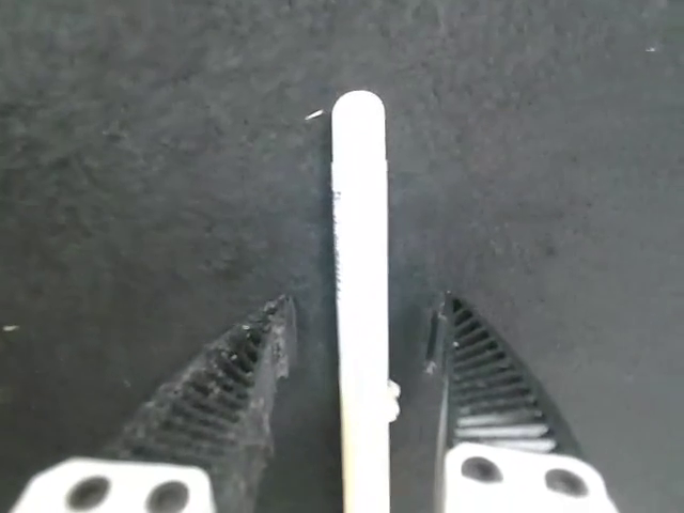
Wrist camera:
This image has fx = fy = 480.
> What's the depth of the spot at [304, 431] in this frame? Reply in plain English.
It's 0.137 metres away.
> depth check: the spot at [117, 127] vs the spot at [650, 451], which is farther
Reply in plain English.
The spot at [650, 451] is the more distant one.
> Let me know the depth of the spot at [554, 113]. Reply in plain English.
I'd estimate 0.131 metres.
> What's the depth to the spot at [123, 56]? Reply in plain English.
About 0.108 metres from the camera.
